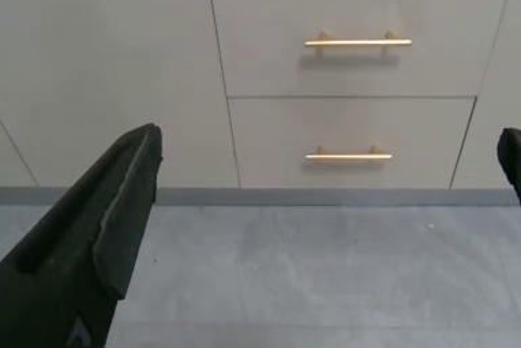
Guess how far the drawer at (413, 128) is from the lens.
73.6 cm

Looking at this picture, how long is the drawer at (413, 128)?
38.2 cm

